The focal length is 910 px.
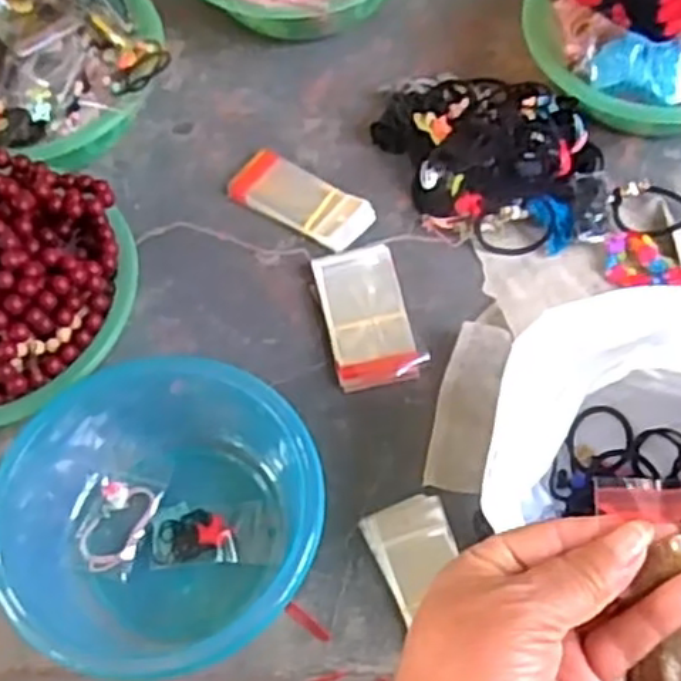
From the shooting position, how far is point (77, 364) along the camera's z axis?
2.281ft

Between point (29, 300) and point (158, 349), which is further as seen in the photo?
point (158, 349)

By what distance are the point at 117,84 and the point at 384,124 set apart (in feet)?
0.765

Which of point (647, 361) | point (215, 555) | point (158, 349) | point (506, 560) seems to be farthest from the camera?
point (158, 349)

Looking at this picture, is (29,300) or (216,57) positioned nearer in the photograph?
(29,300)

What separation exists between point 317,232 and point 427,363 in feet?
0.513

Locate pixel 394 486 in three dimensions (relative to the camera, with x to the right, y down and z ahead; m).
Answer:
(0.041, 0.112, 0.682)

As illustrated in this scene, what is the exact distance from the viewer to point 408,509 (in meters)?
0.680

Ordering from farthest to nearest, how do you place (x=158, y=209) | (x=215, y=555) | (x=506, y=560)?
1. (x=158, y=209)
2. (x=215, y=555)
3. (x=506, y=560)

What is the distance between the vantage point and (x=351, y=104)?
0.878 m

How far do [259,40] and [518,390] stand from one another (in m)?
0.509

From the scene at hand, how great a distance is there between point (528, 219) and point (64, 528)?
0.449 m

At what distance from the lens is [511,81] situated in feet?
2.847

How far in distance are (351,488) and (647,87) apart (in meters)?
0.415

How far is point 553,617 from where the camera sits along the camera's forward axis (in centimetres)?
28.6

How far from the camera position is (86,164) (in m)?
0.849

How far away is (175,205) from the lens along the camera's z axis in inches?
33.26

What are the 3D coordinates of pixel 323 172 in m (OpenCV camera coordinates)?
(-0.014, -0.149, 0.847)

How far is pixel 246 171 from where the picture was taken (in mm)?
840

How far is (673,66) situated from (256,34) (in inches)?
15.61

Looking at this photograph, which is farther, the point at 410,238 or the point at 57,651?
the point at 410,238

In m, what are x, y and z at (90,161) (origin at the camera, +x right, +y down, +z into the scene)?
(-0.223, -0.157, 0.852)

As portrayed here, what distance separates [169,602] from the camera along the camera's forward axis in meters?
0.647
